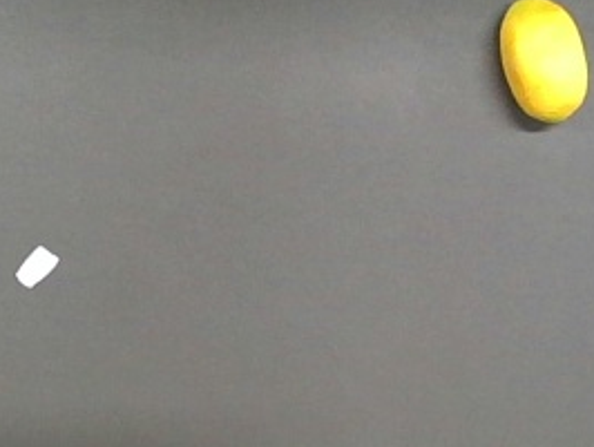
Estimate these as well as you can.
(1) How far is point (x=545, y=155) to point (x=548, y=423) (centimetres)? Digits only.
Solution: 18.0
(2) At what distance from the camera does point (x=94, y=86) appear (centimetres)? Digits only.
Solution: 57.2
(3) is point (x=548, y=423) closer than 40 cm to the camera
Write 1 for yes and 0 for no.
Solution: 0
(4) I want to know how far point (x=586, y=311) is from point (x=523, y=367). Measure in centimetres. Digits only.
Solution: 5.5
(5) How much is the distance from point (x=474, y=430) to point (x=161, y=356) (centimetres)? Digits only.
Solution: 21.6
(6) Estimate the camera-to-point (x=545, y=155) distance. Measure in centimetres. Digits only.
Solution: 57.1
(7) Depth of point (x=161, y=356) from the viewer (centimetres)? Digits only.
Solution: 58.8
